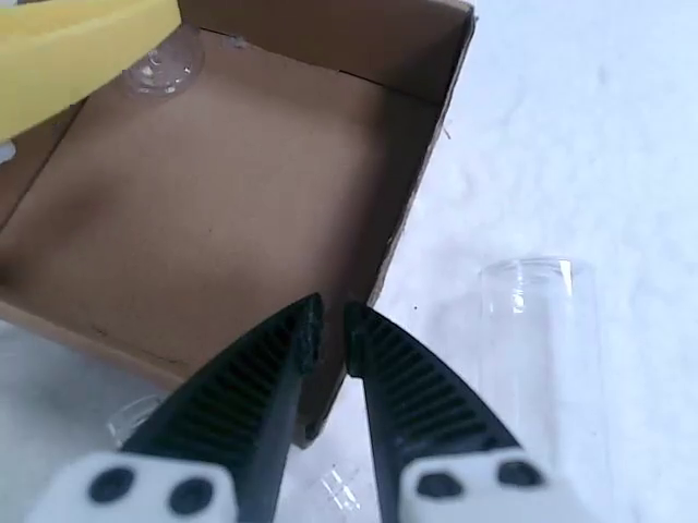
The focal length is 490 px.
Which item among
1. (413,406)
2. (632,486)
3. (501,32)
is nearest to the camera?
(413,406)

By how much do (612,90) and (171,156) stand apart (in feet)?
0.704

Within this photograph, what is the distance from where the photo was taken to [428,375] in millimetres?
107

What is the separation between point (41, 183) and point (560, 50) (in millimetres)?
259

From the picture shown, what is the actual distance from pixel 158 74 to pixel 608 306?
23.1cm

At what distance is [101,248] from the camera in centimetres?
21.5

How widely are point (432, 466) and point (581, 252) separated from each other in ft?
0.534

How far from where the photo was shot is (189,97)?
9.53 inches

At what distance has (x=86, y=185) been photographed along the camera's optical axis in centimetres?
22.6

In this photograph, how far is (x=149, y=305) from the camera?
20.7 centimetres

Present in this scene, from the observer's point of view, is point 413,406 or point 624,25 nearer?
point 413,406

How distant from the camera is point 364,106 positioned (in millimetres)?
240

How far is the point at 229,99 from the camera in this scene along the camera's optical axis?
0.242 m

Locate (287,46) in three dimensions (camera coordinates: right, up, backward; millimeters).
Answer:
(-36, 106, -242)

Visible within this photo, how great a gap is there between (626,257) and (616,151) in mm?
53

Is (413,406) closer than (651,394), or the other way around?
(413,406)

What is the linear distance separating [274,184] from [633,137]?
170mm

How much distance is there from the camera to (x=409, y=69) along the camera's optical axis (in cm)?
22.5

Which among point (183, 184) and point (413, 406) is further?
point (183, 184)

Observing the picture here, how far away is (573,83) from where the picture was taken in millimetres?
244

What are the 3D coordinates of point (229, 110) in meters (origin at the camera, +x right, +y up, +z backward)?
(-0.063, 0.074, -0.240)

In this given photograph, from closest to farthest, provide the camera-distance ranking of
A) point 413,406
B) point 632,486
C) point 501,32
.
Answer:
point 413,406 < point 632,486 < point 501,32

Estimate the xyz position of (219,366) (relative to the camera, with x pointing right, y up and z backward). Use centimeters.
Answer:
(-3.1, -2.3, -10.7)
